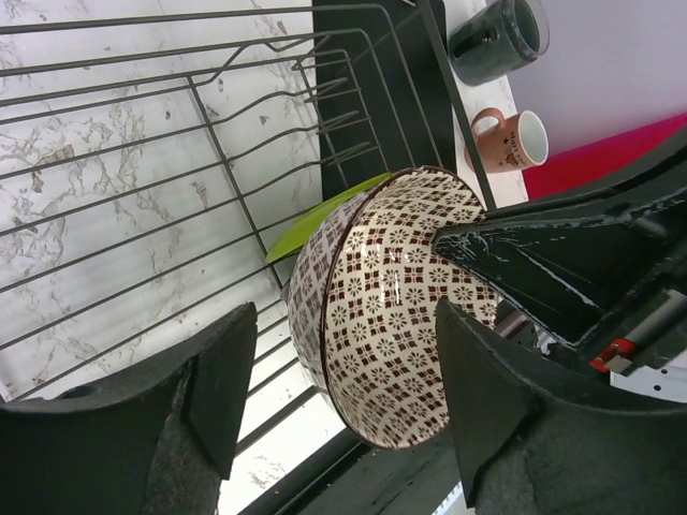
(1) Distance of pixel (225, 53) from the lens?
[A] 367 millimeters
[B] 538 millimeters
[C] 250 millimeters
[D] 170 millimeters
Solution: A
(2) Say whether pixel (535, 100) is located less than 1500 millimeters from the camera that shot this.
[A] No
[B] Yes
Solution: B
(3) How far into the scene is pixel (78, 254), counting from the camera?
[A] 894 millimeters
[B] 610 millimeters
[C] 285 millimeters
[D] 417 millimeters
Solution: C
(4) How far away from the viewer does pixel (392, 221) sit?
[A] 210 millimeters
[B] 55 millimeters
[C] 107 millimeters
Solution: A
(5) Which is farther out, pixel (649, 351) or pixel (529, 337)?
[A] pixel (529, 337)
[B] pixel (649, 351)
Solution: A
